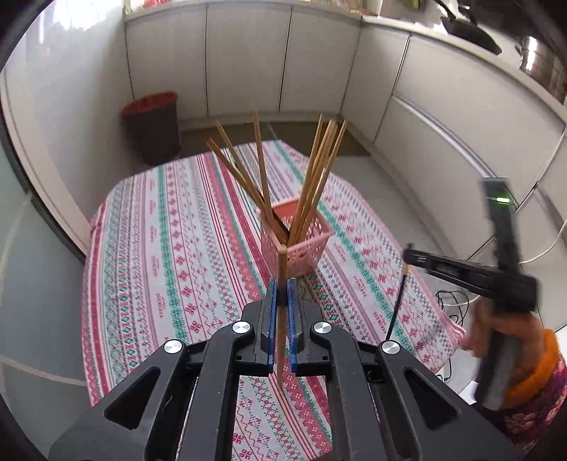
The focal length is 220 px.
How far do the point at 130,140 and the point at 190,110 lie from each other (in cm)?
36.0

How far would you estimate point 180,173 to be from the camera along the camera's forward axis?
0.448 m

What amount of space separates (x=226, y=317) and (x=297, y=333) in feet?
0.774

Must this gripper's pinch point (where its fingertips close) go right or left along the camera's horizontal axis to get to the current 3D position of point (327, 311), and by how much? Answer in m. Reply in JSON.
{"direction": "right", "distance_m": 0.066}

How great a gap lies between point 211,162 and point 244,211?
0.165 metres

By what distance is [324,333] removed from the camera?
0.076 metres

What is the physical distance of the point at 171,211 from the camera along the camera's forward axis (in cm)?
38.7

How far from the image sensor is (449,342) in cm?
27.3

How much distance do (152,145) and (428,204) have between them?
119.3 cm

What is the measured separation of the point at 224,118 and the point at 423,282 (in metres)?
1.175

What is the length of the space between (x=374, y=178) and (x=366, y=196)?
0.161 m

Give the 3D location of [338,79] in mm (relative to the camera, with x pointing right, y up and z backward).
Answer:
(320, 880, -1002)

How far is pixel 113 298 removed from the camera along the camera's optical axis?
26.7cm

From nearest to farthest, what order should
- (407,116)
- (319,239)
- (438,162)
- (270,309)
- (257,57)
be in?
(270,309), (319,239), (438,162), (407,116), (257,57)

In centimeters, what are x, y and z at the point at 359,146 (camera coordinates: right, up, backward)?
(43.6, 49.3, -112.8)

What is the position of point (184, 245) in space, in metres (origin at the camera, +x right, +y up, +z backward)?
(-0.169, -0.023, -0.346)

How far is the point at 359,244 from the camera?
1.269 ft

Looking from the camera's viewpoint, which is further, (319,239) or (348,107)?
(348,107)

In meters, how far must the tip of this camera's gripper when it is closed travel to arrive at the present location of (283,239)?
0.172

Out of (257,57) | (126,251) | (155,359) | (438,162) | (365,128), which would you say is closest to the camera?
(155,359)

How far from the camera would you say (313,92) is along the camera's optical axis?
1052mm

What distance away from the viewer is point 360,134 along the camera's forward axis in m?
1.112

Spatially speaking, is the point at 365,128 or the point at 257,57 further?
the point at 365,128

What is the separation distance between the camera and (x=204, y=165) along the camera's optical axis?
464 millimetres

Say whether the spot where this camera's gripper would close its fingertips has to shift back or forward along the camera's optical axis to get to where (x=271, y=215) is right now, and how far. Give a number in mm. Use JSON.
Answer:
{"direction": "forward", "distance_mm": 138}

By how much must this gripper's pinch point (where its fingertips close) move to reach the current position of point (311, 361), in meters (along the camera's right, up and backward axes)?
(0.010, -0.011, 0.063)

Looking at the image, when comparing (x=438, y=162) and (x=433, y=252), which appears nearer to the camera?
(x=438, y=162)
